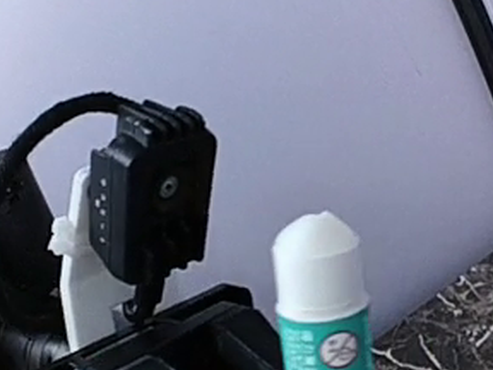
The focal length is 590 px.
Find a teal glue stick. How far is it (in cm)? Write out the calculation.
Location: (317, 249)
Edge pixels: (284, 369), (371, 362)
Span in the image = √((371 − 284)² + (369 − 362)²) = 87 px
True span ≈ 2.1 cm
Depth = focal length × true span / span in the image = 590 × 2.1 / 87 = 14.2 cm
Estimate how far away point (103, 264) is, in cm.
19.7
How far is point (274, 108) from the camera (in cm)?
70.7
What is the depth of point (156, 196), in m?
0.18
